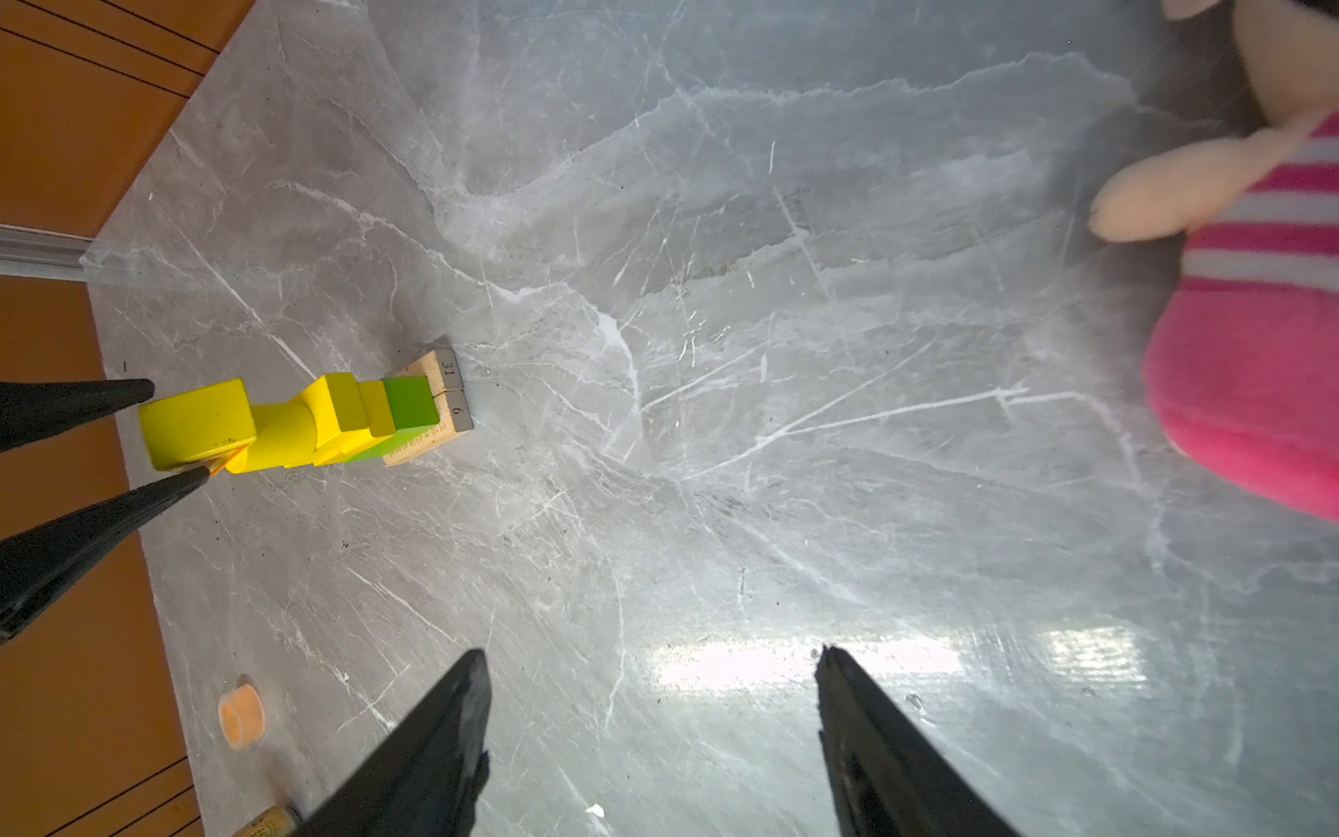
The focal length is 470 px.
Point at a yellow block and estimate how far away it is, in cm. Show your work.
Pixel: (197, 425)
Endpoints: (189, 392), (207, 459)
Size in pixels = √((207 - 189)² + (459 - 392)²) = 69 px
Real size ≈ 2.9 cm
Distance = focal length · real size / size in pixels = 470 · 2.9 / 69 = 19.8 cm
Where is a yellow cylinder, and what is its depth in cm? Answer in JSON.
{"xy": [286, 425], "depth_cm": 23.3}
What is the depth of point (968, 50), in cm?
16.6
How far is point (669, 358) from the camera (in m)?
0.23
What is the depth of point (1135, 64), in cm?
14.7
